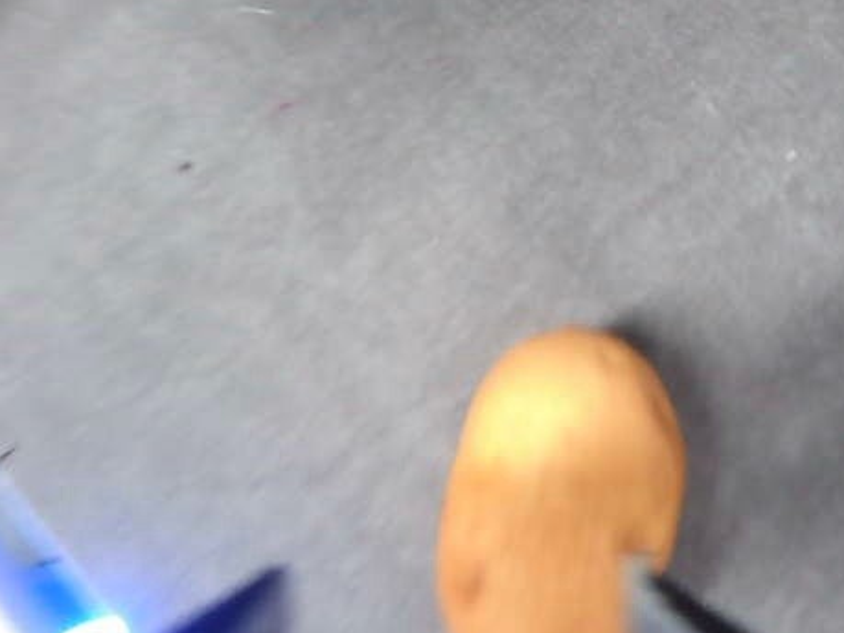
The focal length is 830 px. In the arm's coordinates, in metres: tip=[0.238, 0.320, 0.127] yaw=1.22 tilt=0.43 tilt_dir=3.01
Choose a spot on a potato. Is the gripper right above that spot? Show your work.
Potato: at (563, 510)
Where the gripper would land: (493, 546)
Gap right in the picture ≈ 0.016 m
Gap up in the picture ≈ 0.009 m
Picture right, in the arm's axes = (cos(yaw), sin(yaw)) = (cos(1.22), sin(1.22)) = (0.344, 0.939)
Picture up, in the arm's axes = (-sin(yaw), cos(yaw)) = (-0.939, 0.344)
Move = gap right × picture right + gap up × picture up = 0.016 × (0.344, 0.939) + 0.009 × (-0.939, 0.344) = (-0.003, 0.018) m
Goal = tip + move = (0.238, 0.320) + (-0.003, 0.018) = (0.235, 0.338) m
Length of the move = √((-0.003)² + 0.018²) = 0.018 m
Lined up (within 0.02 m)? 0.018 < 0.02, so yes
